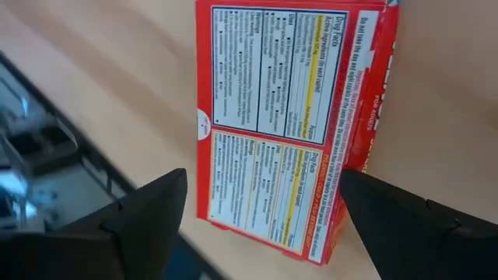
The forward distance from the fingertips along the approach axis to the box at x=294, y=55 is 1.5 cm.
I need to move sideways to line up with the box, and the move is 0.8 cm to the right.
